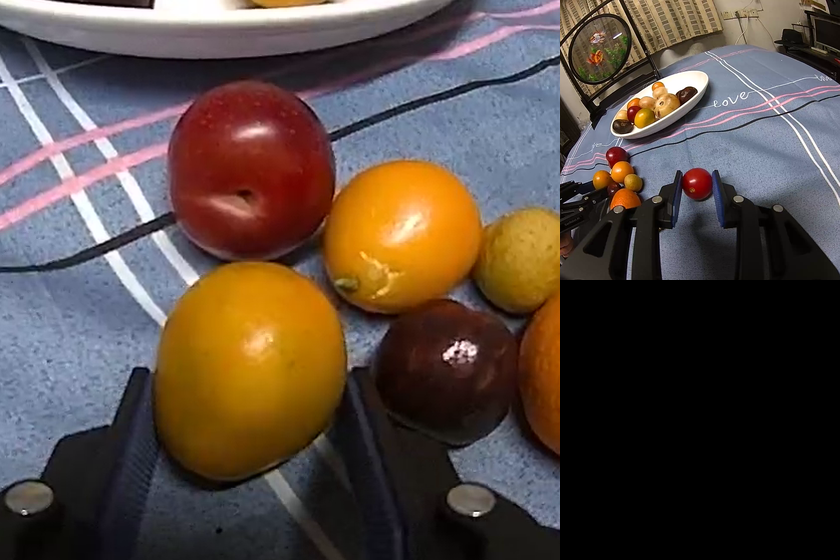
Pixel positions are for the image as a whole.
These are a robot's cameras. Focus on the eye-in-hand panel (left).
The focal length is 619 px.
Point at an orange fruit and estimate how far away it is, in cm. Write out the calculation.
Position in the image: (401, 234)
Opposite edges: (371, 165), (426, 301)
Size in the image = √((426 − 371)² + (301 − 165)²) = 147 px
True size ≈ 3.3 cm
Distance from the camera = focal length × true size / size in the image = 619 × 3.3 / 147 = 13.9 cm
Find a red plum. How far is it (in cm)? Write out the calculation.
Position in the image: (251, 168)
Opposite edges: (167, 171), (335, 171)
Size in the image = 335 − 167 = 168 px
True size ≈ 3.8 cm
Distance from the camera = focal length × true size / size in the image = 619 × 3.8 / 168 = 14.0 cm
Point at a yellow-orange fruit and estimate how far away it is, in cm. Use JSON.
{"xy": [251, 369], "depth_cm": 10.3}
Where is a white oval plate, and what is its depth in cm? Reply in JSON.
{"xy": [88, 11], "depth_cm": 15.5}
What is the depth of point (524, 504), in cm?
11.7
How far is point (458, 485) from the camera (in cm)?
8.0
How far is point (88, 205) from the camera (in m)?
0.159
